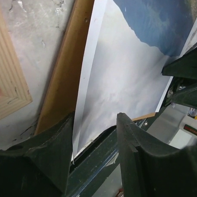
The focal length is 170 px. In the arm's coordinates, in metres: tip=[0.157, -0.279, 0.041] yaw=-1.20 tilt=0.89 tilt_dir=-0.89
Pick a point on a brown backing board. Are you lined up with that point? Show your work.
Brown backing board: at (62, 76)
Spot straight below the gripper: (80, 106)
Gap right in the picture ~ -0.012 m
Gap up in the picture ~ 0.037 m
Picture right, in the arm's axes = (cos(yaw), sin(yaw)) = (cos(-1.20), sin(-1.20)) = (0.362, -0.932)
Picture up, in the arm's axes = (-sin(yaw), cos(yaw)) = (0.932, 0.362)
Move = gap right * picture right + gap up * picture up = -0.012 * (0.362, -0.932) + 0.037 * (0.932, 0.362) = (0.030, 0.025) m
Goal = tip + move = (0.157, -0.279) + (0.030, 0.025) = (0.187, -0.254) m
Length of the move = sqrt(0.030**2 + 0.025**2) = 0.039 m
Lined up (within 0.02 m)? 0.039 >= 0.02, so no
